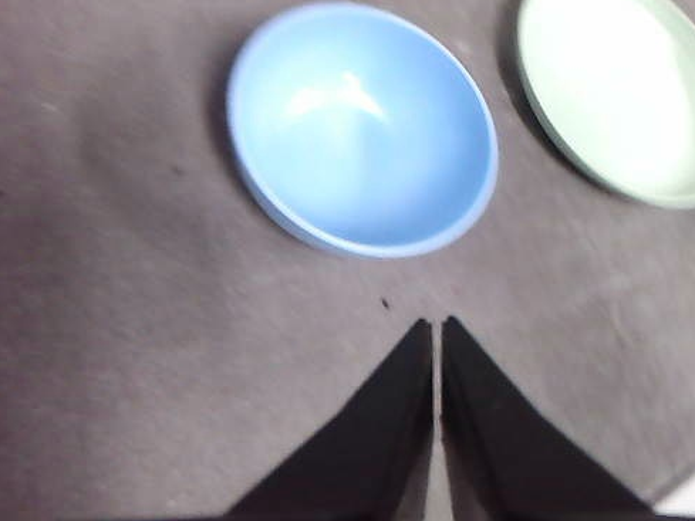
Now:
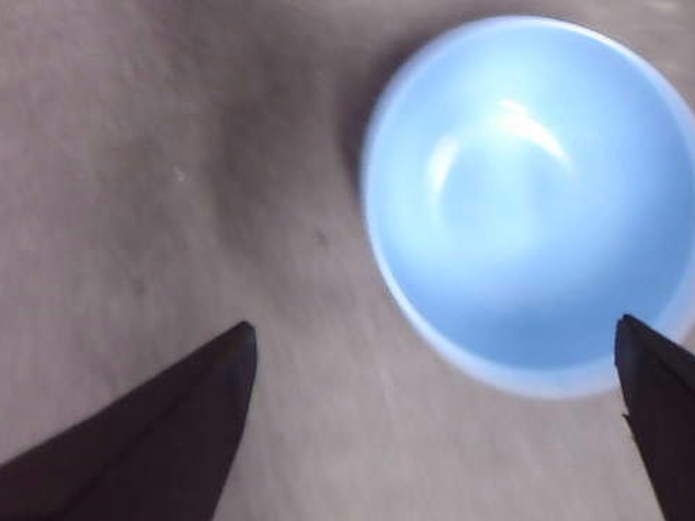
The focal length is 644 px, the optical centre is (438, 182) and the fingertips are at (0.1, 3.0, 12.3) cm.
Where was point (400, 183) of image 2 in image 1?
[256, 118]
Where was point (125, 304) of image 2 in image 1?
out of view
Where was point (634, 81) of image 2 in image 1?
[443, 70]
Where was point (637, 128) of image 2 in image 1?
[443, 105]
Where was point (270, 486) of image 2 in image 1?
[111, 373]
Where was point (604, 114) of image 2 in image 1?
[420, 91]
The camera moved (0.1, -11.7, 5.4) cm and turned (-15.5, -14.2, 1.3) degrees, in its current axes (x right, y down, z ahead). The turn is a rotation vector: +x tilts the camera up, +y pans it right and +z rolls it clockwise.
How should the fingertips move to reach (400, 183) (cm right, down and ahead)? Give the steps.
Match in image 1: (256, 118)
Lens distortion: small
With the camera's turn undone = (256, 118) rotated by (15.5, 14.2, -1.3) degrees = (411, -59)
Parallax in y = -59 - 183 = -242 px
Pixels from centre = -59 - 182 = -241 px
Depth = (focal length * move down - pixels from centre * move ahead) / parallax = (644 * (-11.7) - (-241) * 5.4) / (-242) = (-7534.8 - (-1301.4)) / (-242) = -6233.4 / (-242) = 25.8 cm
Right of the camera = (x - centre x) * depth / focal length = (400 - 438) * 25.8 / 644 = -1.5 cm
Down from the camera = (y - centre y) * depth / focal length = (183 - 182) * 25.8 / 644 = 0.0 cm
Offset = (right, down, depth) - fingertips = (-1.5, 0.0, 25.8) - (0.1, 3.0, 12.3) = (-1.6, -3.0, 13.5) cm
If I closed now, would that point be between the fingertips? no
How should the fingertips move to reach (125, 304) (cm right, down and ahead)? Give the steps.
Match in image 1: out of view, so can't triangulate
Depth: about 25.8 cm
Right of the camera = (x - centre x) * depth / focal length = (125 - 438) * 25.8 / 644 = -12.5 cm
Down from the camera = (y - centre y) * depth / focal length = (304 - 182) * 25.8 / 644 = 4.9 cm
Offset = (right, down, depth) - fingertips = (-12.5, 4.9, 25.8) - (0.1, 3.0, 12.3) = (-12.6, 1.9, 13.5) cm
If I closed now, would that point be between the fingertips? no
